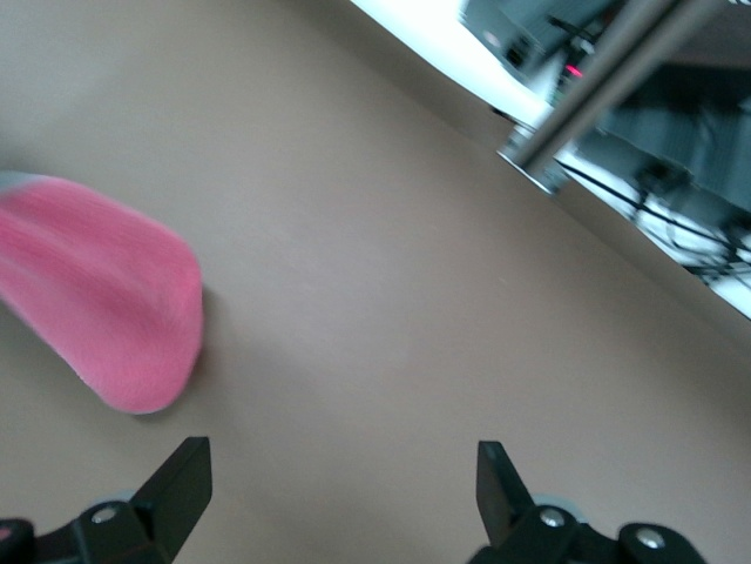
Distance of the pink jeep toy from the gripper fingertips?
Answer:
I can't tell, because I don't see any pink jeep toy.
